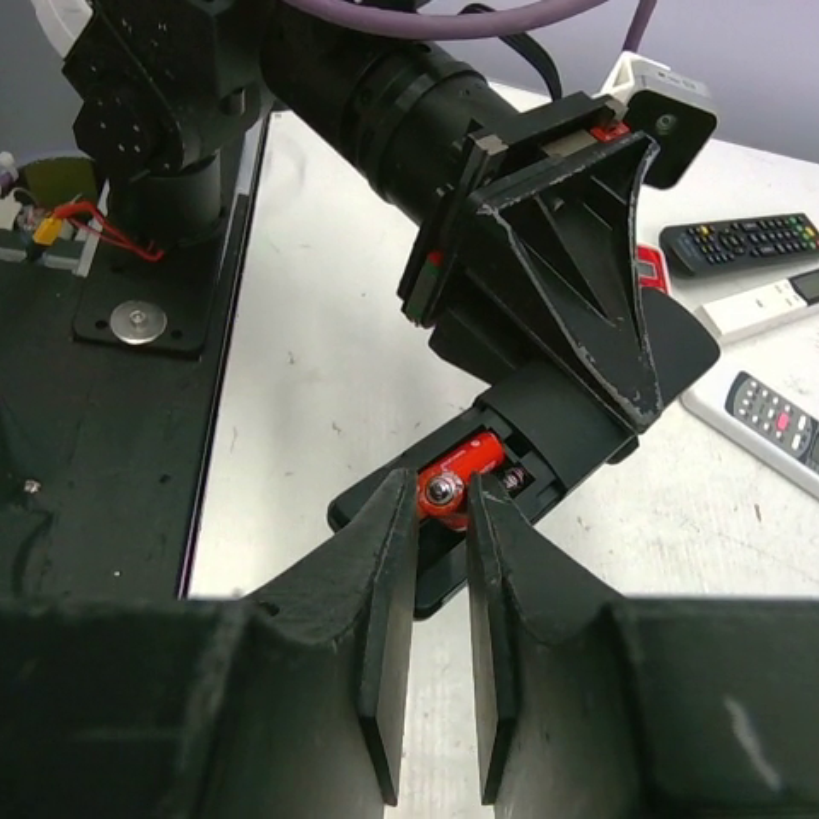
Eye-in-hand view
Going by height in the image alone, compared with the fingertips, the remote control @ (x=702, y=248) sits higher.
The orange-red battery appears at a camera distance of 6.7 inches.
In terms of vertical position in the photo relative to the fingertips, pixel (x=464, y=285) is further up.
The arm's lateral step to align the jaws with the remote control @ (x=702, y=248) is 7.8 inches right.
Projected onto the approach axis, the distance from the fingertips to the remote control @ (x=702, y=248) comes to 13.9 inches.
